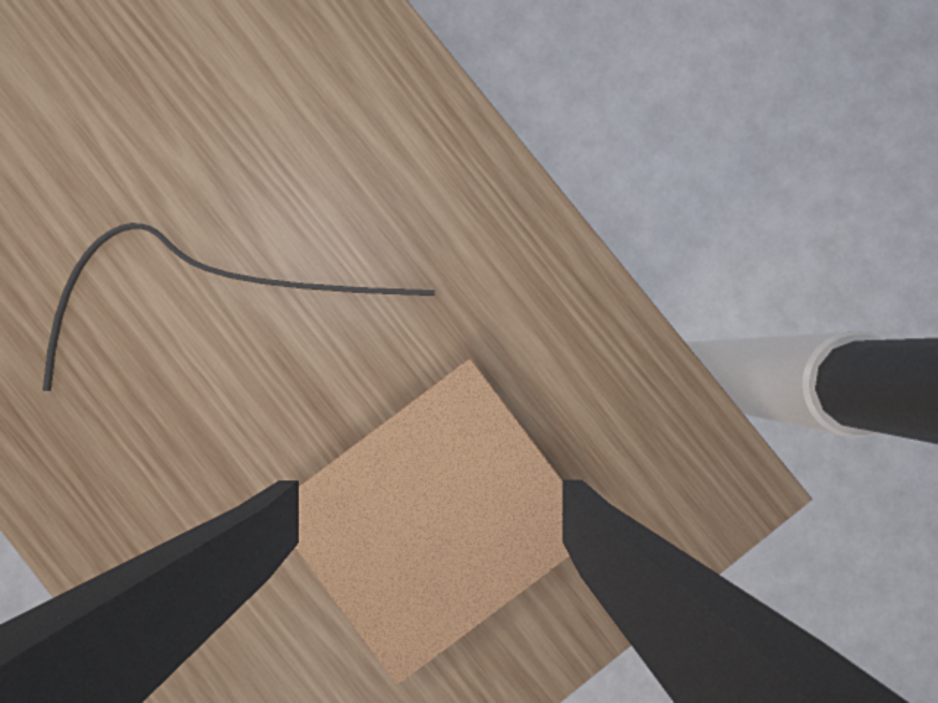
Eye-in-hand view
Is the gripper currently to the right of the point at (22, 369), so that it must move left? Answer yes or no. yes
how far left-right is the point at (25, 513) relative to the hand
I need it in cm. About 37.7 cm left.
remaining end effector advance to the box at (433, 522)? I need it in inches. 7.0 in or so.
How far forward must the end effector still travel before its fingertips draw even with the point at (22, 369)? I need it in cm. Still 22.0 cm.
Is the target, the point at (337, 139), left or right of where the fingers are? Left, no doubt.
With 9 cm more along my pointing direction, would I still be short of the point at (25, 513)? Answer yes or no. yes
